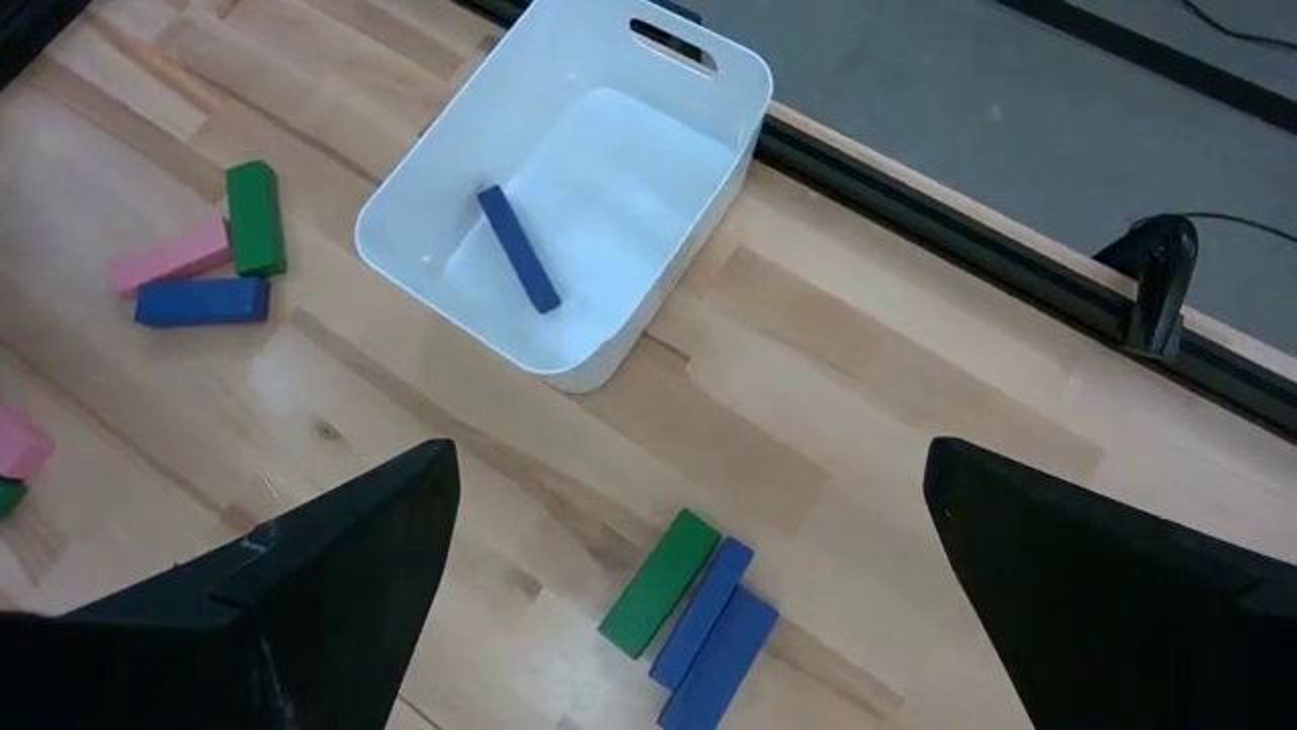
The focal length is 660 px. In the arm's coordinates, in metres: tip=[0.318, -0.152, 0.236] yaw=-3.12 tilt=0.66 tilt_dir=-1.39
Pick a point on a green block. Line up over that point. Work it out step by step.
Green block: at (677, 558)
Spot straight below the gripper: (722, 532)
Offset right in the image ≈ -0.022 m
Offset up in the image ≈ -0.013 m
Image right, in the arm's axes = (cos(yaw), sin(yaw)) = (cos(-3.12), sin(-3.12)) = (-1.000, -0.022)
Image up, in the arm's axes = (-sin(yaw), cos(yaw)) = (0.022, -1.000)
Move = offset right × image right + offset up × image up = -0.022 × (-1.000, -0.022) + (-0.013) × (0.022, -1.000) = (0.022, 0.013) m
New position = tip + move = (0.318, -0.152) + (0.022, 0.013) = (0.340, -0.139) m
Distance to move = √(0.022² + 0.013²) = 0.026 m
Already lined up (within 0.02 m)? 0.026 ≥ 0.02, so no
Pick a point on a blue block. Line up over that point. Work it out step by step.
Blue block: at (673, 662)
Spot straight below the gripper: (722, 532)
Offset right in the image ≈ -0.024 m
Offset up in the image ≈ -0.060 m
Image right, in the arm's axes = (cos(yaw), sin(yaw)) = (cos(-3.12), sin(-3.12)) = (-1.000, -0.022)
Image up, in the arm's axes = (-sin(yaw), cos(yaw)) = (0.022, -1.000)
Move = offset right × image right + offset up × image up = -0.024 × (-1.000, -0.022) + (-0.060) × (0.022, -1.000) = (0.023, 0.061) m
New position = tip + move = (0.318, -0.152) + (0.023, 0.061) = (0.341, -0.091) m
Distance to move = √(0.023² + 0.061²) = 0.065 m
Already lined up (within 0.02 m)? 0.065 ≥ 0.02, so no
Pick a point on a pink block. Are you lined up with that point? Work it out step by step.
Pink block: at (195, 254)
Spot straight below the gripper: (722, 532)
Offset right in the image ≈ -0.313 m
Offset up in the image ≈ 0.163 m
Image right, in the arm's axes = (cos(yaw), sin(yaw)) = (cos(-3.12), sin(-3.12)) = (-1.000, -0.022)
Image up, in the arm's axes = (-sin(yaw), cos(yaw)) = (0.022, -1.000)
Move = offset right × image right + offset up × image up = -0.313 × (-1.000, -0.022) + 0.163 × (0.022, -1.000) = (0.317, -0.156) m
New position = tip + move = (0.318, -0.152) + (0.317, -0.156) = (0.635, -0.308) m
Distance to move = √(0.317² + (-0.156)²) = 0.353 m
Lined up (within 0.02 m)? 0.353 ≥ 0.02, so no
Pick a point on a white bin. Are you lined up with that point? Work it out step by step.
White bin: at (592, 124)
Spot straight below the gripper: (722, 532)
Offset right in the image ≈ -0.073 m
Offset up in the image ≈ 0.247 m
Image right, in the arm's axes = (cos(yaw), sin(yaw)) = (cos(-3.12), sin(-3.12)) = (-1.000, -0.022)
Image up, in the arm's axes = (-sin(yaw), cos(yaw)) = (0.022, -1.000)
Move = offset right × image right + offset up × image up = -0.073 × (-1.000, -0.022) + 0.247 × (0.022, -1.000) = (0.078, -0.245) m
New position = tip + move = (0.318, -0.152) + (0.078, -0.245) = (0.396, -0.397) m
Distance to move = √(0.078² + (-0.245)²) = 0.257 m
Lined up (within 0.02 m)? 0.257 ≥ 0.02, so no
